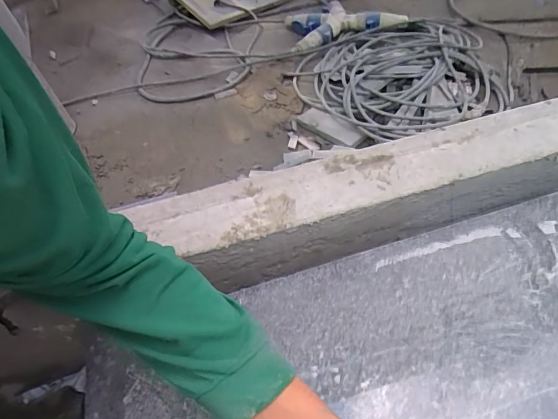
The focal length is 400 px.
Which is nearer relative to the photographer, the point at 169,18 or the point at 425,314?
the point at 425,314

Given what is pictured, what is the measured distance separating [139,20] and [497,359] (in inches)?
62.97

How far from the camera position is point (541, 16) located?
3.933 ft

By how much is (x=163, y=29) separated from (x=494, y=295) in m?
1.311

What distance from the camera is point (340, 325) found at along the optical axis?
0.467 m

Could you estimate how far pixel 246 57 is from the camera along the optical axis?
1.169m

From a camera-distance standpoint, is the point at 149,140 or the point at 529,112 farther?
the point at 149,140

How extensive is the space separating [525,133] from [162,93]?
0.912 meters

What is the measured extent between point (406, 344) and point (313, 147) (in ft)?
1.835

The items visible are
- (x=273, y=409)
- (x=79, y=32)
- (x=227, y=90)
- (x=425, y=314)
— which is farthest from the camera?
(x=79, y=32)

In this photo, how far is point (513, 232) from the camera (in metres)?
0.519

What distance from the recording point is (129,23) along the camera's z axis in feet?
5.076

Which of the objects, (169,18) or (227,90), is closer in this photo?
(227,90)

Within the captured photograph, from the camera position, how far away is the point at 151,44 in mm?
1297

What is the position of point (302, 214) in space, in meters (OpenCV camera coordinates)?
(0.033, 0.007, 0.562)

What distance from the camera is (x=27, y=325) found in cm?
56.0

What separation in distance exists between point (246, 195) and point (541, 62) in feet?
3.104

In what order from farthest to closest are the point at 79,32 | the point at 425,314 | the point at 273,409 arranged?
1. the point at 79,32
2. the point at 425,314
3. the point at 273,409

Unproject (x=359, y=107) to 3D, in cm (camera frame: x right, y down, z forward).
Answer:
(19.3, -24.6, 95.9)

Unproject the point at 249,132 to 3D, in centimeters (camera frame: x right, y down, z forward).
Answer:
(-7.2, -18.8, 98.4)

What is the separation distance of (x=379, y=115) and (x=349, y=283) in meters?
0.561

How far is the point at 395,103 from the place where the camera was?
37.00 inches

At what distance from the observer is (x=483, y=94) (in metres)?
0.978
